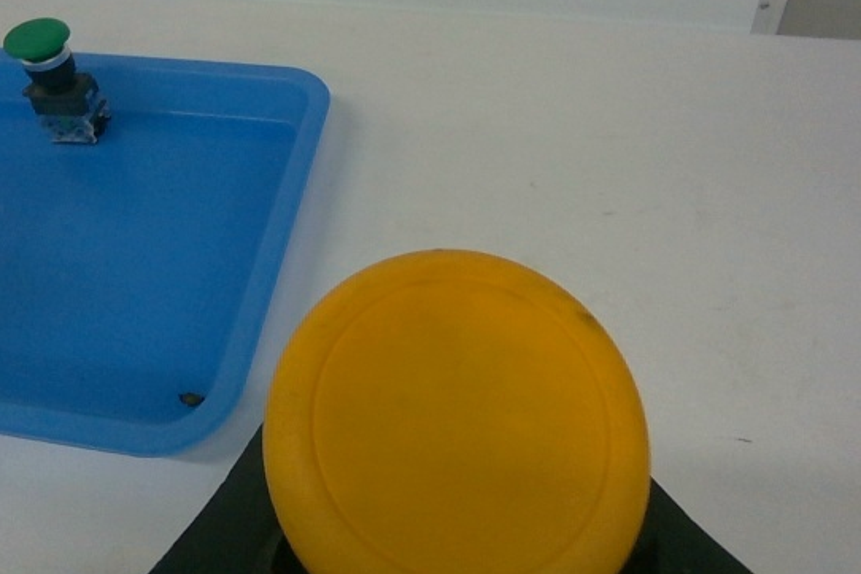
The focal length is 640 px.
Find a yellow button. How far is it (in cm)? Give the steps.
Position in the image: (456, 422)
Edges: (264, 421), (645, 421)
Size in pixels = 645 - 264 = 381 px
Physical size ~ 3.9 cm
Distance = focal length * physical size / size in pixels = 640 * 3.9 / 381 = 6.6 cm
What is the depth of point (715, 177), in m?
0.39
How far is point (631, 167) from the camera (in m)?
0.40
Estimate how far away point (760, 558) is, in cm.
25.8
